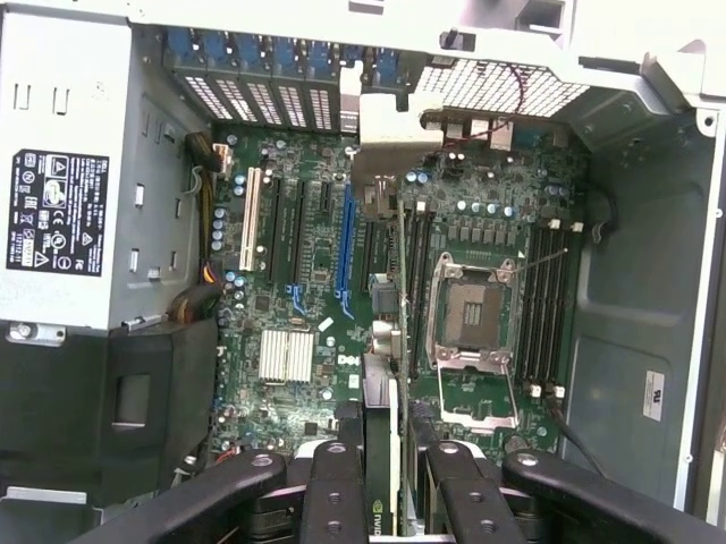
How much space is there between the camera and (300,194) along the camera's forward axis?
37.8 centimetres

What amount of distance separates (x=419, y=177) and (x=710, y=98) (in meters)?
0.198

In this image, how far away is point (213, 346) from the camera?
1.163ft

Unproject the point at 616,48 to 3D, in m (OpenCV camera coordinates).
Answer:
(0.148, -0.133, 0.256)

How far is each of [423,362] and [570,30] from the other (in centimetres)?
33.5

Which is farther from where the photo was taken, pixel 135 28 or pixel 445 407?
pixel 445 407

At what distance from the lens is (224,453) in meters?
0.383

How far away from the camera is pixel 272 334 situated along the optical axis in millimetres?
377

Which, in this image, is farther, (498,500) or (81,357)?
(81,357)

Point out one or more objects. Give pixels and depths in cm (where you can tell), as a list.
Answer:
- gpu (398, 340)
- CPU socket (471, 312): 38.9 cm

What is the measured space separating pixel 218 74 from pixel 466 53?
150 mm

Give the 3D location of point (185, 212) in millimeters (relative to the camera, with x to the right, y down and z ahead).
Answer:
(-134, -50, 339)

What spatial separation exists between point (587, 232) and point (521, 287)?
75 millimetres

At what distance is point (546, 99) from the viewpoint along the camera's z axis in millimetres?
316

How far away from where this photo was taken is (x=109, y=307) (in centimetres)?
23.9

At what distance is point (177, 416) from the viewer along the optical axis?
0.285 m

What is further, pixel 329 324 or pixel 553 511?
pixel 329 324

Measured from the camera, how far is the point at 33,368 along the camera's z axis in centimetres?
23.7
